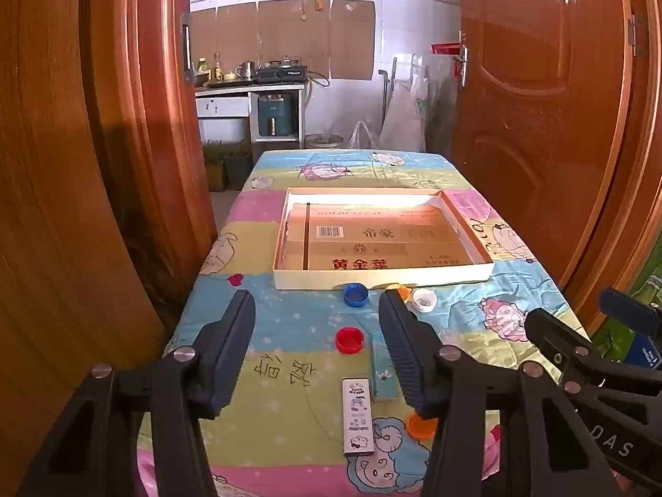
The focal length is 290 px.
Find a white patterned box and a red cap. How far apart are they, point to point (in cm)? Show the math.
White patterned box: at (358, 417), depth ≈ 21.4 cm
Red cap: at (350, 339), depth ≈ 29.7 cm
Difference across the image ≈ 4.4 cm
Depth difference = 29.7 - 21.4 = 8.3 cm
Total distance = √(difference across the image² + depth difference²) = √(4.4² + 8.3²) = 9.4 cm
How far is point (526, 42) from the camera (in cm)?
59.1
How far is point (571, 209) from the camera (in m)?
0.532
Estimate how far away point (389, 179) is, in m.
0.662
